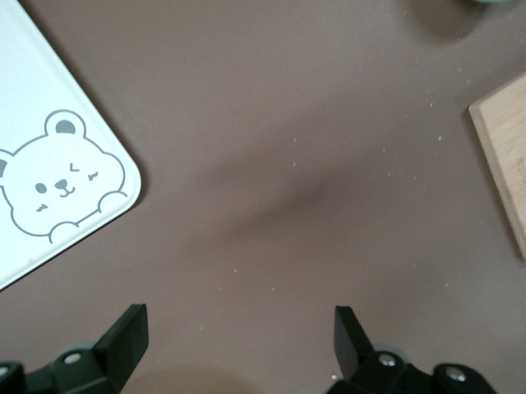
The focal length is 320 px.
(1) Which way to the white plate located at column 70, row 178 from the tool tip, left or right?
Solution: left
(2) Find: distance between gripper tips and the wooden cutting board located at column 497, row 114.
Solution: 38.5cm
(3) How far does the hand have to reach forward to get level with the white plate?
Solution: 15.0cm
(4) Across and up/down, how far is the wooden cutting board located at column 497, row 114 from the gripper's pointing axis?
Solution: 28.6cm right / 13.4cm up
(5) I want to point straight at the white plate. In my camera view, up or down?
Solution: up
